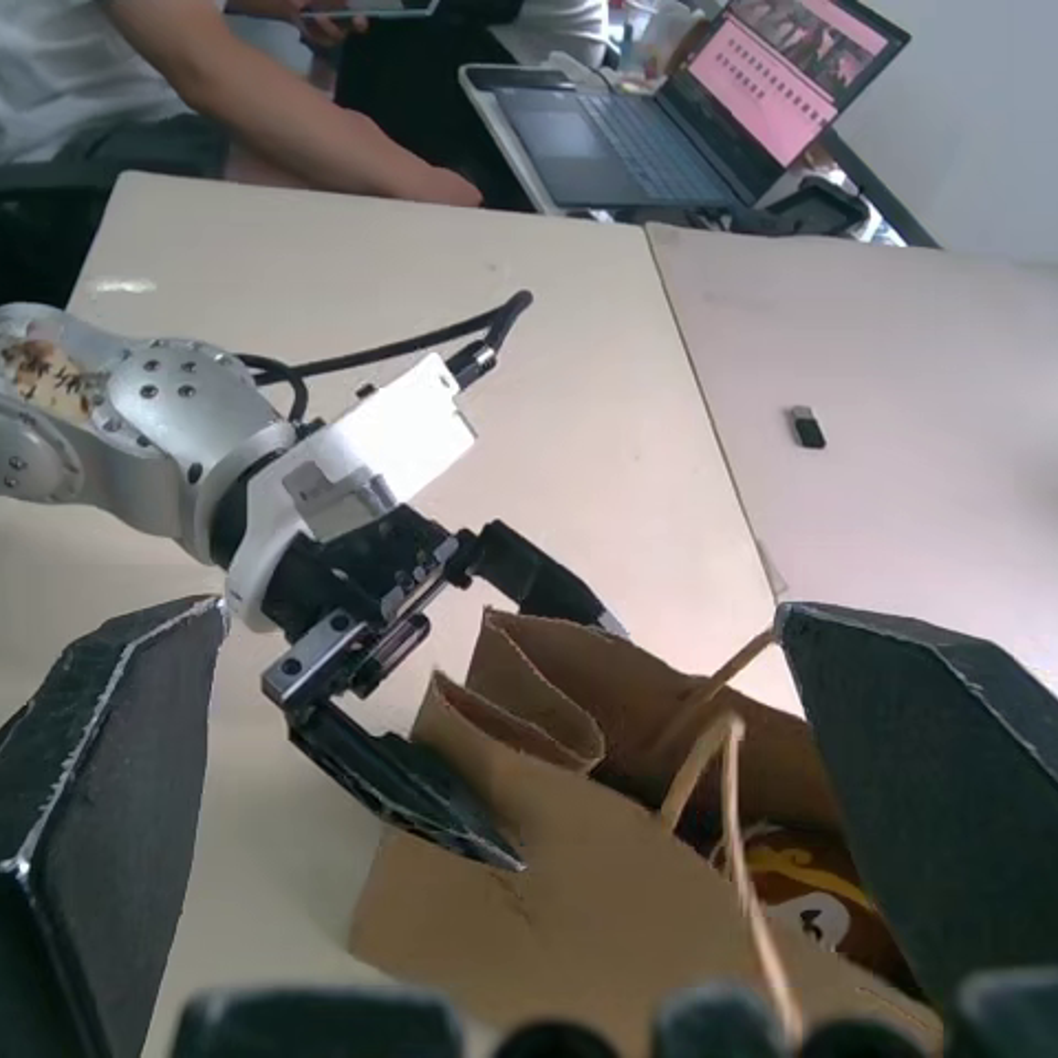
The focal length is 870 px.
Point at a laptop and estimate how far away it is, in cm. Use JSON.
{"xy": [715, 111], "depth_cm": 103.1}
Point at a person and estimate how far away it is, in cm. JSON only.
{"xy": [188, 87], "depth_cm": 81.0}
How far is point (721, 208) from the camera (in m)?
0.94
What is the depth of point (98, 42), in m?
0.86
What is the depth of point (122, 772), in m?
0.07
